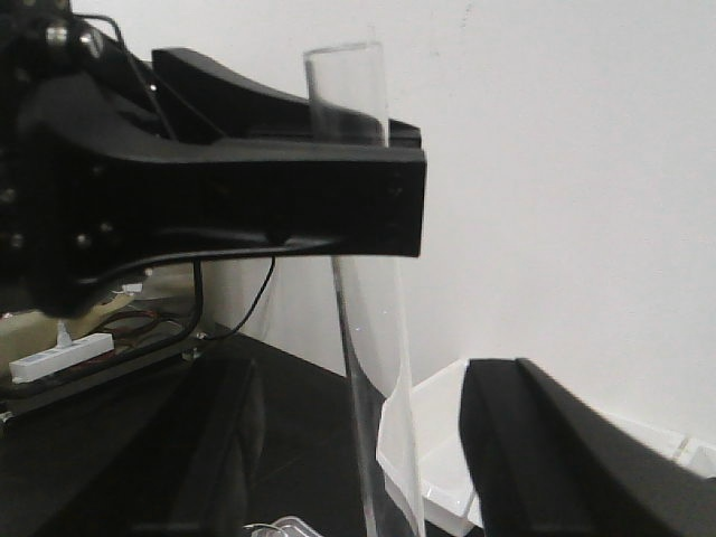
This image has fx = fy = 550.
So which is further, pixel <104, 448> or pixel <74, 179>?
pixel <104, 448>
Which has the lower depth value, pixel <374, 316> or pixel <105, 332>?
pixel <374, 316>
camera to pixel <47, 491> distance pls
approx. 76.6 cm
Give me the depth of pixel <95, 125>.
approx. 13.5 cm
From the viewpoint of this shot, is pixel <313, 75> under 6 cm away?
no
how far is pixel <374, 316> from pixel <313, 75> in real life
approx. 6.4 cm
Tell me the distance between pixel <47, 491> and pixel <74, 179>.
approx. 81.0 cm
